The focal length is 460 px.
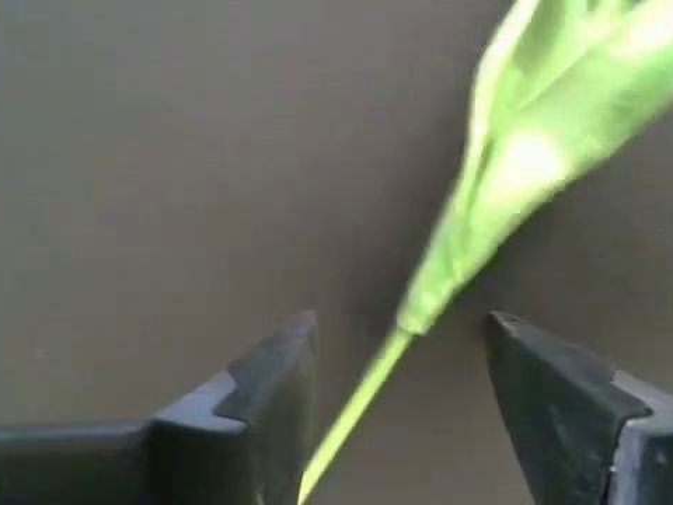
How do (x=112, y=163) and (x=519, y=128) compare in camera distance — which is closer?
(x=519, y=128)

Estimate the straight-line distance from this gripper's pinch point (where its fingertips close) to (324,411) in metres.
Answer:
0.041

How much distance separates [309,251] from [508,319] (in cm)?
5.3

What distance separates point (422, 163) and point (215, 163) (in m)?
0.056

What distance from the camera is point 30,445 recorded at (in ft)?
0.124

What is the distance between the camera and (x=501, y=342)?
0.305 ft

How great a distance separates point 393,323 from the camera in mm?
118

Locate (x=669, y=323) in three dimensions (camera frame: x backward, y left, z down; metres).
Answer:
(-0.095, -0.074, 0.016)

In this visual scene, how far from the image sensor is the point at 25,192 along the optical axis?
0.491 feet

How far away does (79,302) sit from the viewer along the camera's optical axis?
0.152 m

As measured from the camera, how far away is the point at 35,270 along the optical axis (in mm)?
156

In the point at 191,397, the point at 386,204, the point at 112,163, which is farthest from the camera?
the point at 112,163

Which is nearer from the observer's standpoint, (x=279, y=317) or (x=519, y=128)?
(x=519, y=128)

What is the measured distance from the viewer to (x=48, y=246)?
0.497 ft

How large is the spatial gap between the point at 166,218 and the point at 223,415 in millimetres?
85

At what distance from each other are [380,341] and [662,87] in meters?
0.084

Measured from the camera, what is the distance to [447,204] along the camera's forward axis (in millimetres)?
106

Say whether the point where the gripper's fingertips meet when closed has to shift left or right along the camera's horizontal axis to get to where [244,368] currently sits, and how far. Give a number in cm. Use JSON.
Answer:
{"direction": "left", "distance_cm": 3.4}

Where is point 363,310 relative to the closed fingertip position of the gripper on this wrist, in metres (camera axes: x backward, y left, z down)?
(-0.012, 0.012, -0.004)

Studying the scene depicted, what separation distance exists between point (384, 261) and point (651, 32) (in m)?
0.072

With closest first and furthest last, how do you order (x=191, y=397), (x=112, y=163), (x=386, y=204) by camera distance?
(x=191, y=397), (x=386, y=204), (x=112, y=163)

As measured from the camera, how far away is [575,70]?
0.085 meters

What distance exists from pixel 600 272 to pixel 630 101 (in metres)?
0.037

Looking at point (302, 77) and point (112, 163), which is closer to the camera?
point (302, 77)

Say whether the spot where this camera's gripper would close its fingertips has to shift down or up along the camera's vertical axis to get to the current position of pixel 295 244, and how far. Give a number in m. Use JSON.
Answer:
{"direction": "up", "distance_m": 0.021}

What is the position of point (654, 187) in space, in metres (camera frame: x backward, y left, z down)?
(-0.089, -0.066, -0.014)

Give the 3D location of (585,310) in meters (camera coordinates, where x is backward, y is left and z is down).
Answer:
(-0.101, -0.058, 0.013)
